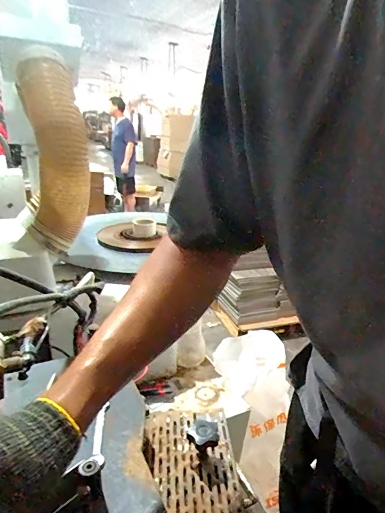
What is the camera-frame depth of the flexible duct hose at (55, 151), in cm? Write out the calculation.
Edges: (44, 49), (60, 253)
Physical size parallel to the image plane ≈ 47.8 cm
Size in the image = √((60 - 44)² + (253 - 49)²) = 205 px
Focal length ≈ 360 px
Distance = focal length × physical size / size in the image = 360 × 47.8 / 205 = 83.9 cm
